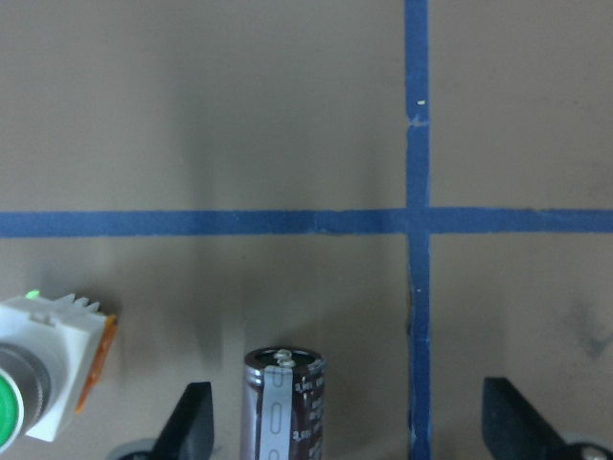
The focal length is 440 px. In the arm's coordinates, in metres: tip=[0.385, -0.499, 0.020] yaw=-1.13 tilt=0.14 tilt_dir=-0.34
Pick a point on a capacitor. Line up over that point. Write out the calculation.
Capacitor: at (283, 402)
Where the gripper would land: (335, 372)
Offset right in the image ~ -0.022 m
Offset up in the image ~ 0.000 m
Image right, in the arm's axes = (cos(yaw), sin(yaw)) = (cos(-1.13), sin(-1.13)) = (0.427, -0.904)
Image up, in the arm's axes = (-sin(yaw), cos(yaw)) = (0.904, 0.427)
Move = offset right * image right + offset up * image up = -0.022 * (0.427, -0.904) + 0.000 * (0.904, 0.427) = (-0.009, 0.020) m
Goal = tip + move = (0.385, -0.499) + (-0.009, 0.020) = (0.376, -0.479) m
Length of the move = sqrt((-0.009)**2 + 0.020**2) = 0.022 m
Lined up before moving (within 0.02 m)? 0.022 >= 0.02, so no
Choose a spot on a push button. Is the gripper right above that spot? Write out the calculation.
Push button: at (47, 374)
Where the gripper would land: (335, 372)
Offset right in the image ~ -0.089 m
Offset up in the image ~ 0.018 m
Image right, in the arm's axes = (cos(yaw), sin(yaw)) = (cos(-1.13), sin(-1.13)) = (0.427, -0.904)
Image up, in the arm's axes = (-sin(yaw), cos(yaw)) = (0.904, 0.427)
Move = offset right * image right + offset up * image up = -0.089 * (0.427, -0.904) + 0.018 * (0.904, 0.427) = (-0.022, 0.088) m
Goal = tip + move = (0.385, -0.499) + (-0.022, 0.088) = (0.363, -0.411) m
Length of the move = sqrt((-0.022)**2 + 0.088**2) = 0.091 m
Lined up (within 0.02 m)? 0.091 >= 0.02, so no
